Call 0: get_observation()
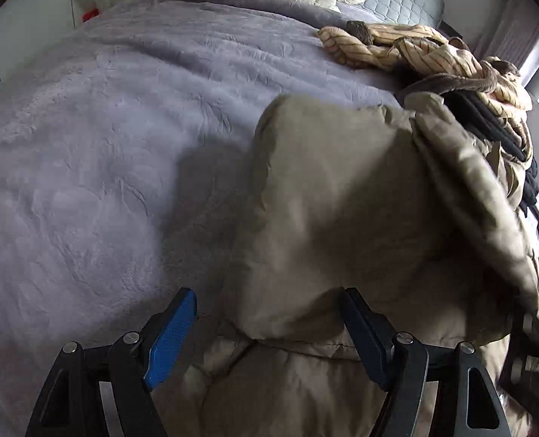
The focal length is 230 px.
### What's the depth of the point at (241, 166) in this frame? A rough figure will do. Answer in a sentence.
The camera is 19 centimetres from the point at (241, 166).

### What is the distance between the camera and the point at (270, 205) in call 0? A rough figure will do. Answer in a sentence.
That's 12 centimetres.

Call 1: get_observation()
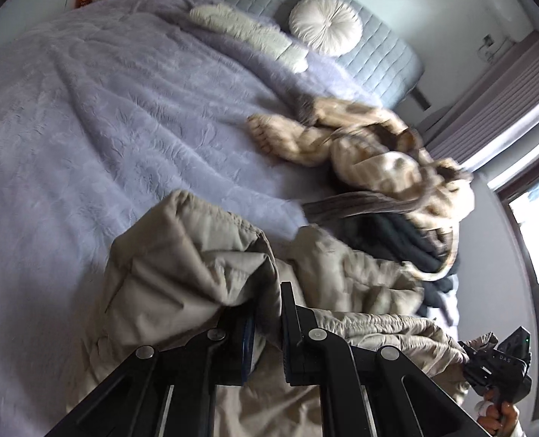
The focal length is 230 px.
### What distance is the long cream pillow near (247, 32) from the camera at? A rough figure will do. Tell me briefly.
58 centimetres.

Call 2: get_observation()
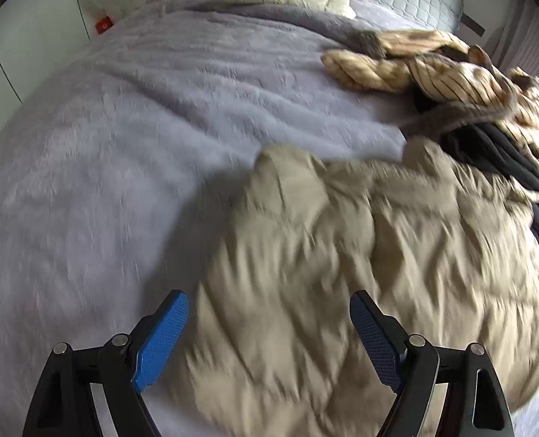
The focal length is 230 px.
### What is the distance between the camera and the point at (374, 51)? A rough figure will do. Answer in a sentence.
The camera is 38 centimetres from the point at (374, 51).

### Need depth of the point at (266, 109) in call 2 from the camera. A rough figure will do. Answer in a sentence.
It's about 31 centimetres away.

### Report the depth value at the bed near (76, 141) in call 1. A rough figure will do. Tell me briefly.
Roughly 23 centimetres from the viewpoint.

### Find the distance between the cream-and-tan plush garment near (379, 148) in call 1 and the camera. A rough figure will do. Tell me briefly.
Maybe 39 centimetres.

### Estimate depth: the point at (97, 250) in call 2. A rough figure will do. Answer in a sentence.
I'd estimate 20 centimetres.

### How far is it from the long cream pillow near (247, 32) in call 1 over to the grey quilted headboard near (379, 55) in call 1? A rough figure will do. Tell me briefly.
Approximately 88 centimetres.

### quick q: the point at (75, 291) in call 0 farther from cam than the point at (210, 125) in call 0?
No

